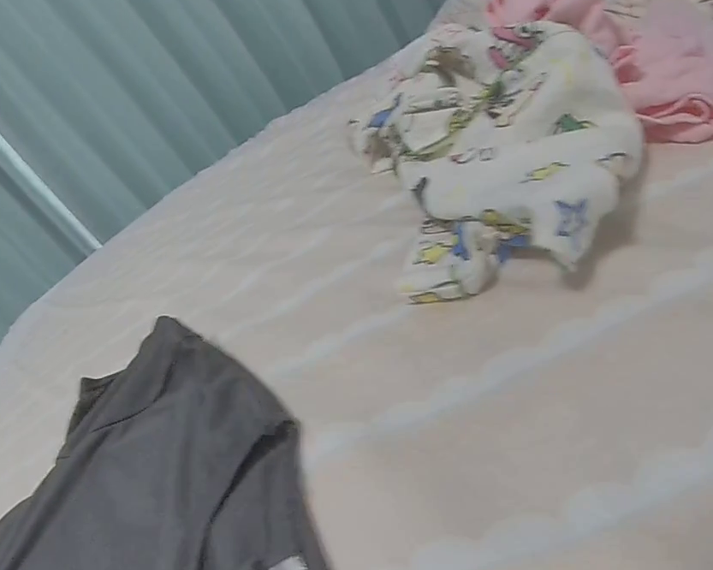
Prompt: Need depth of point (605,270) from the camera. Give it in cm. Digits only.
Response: 21.8

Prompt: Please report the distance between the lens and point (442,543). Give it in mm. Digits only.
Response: 141

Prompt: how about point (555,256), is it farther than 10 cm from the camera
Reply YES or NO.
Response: YES

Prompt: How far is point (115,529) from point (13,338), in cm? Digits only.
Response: 116.9

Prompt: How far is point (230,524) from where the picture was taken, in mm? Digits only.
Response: 181

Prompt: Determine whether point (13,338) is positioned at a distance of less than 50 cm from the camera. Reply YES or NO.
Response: NO

